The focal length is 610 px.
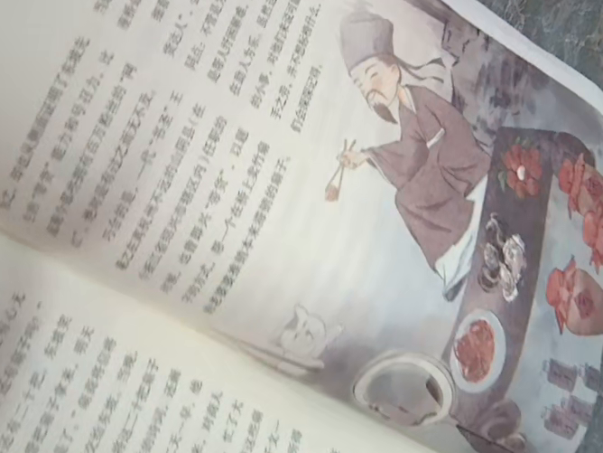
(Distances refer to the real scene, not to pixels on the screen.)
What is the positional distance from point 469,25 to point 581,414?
153 mm

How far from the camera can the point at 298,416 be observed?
23.6 centimetres

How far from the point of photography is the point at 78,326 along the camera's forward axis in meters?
0.206

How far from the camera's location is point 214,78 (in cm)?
20.6

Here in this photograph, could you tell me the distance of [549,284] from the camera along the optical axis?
0.254 m

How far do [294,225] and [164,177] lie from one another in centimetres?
4.8

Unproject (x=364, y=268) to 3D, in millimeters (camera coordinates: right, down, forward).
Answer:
(21, 13, 221)

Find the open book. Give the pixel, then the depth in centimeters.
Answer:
(185, 282), 21.2 centimeters

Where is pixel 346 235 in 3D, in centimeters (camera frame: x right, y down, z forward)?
(1.5, 0.2, 21.8)

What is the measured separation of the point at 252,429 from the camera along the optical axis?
22.6 cm

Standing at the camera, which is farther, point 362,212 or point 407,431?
point 407,431

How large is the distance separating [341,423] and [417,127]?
0.110 metres

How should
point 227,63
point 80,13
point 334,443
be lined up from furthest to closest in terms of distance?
point 334,443, point 227,63, point 80,13

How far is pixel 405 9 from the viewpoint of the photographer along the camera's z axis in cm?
24.5

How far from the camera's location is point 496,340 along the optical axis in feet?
0.791

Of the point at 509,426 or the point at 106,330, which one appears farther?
the point at 509,426

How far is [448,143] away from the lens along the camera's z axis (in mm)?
242

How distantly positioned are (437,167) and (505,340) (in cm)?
6.6
